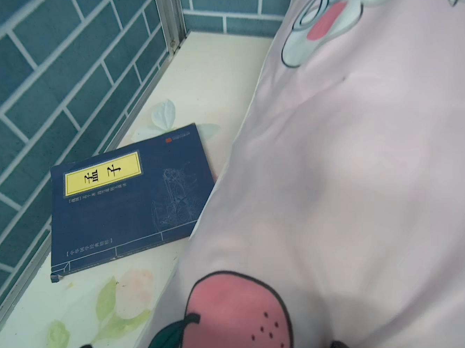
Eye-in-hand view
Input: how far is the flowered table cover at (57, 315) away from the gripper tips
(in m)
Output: 0.214m
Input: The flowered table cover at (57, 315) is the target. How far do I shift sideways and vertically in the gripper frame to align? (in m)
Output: left 0.155m, down 0.108m
